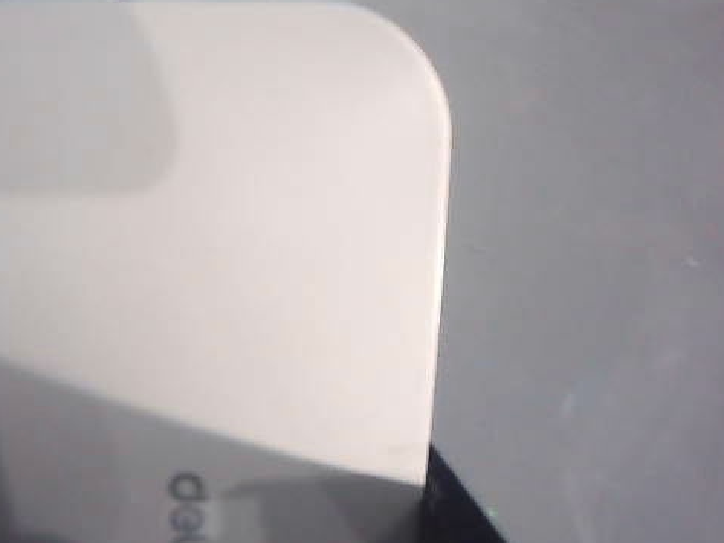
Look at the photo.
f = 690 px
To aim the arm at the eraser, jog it 2mm left and 29mm up.
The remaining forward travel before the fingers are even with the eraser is 7mm.
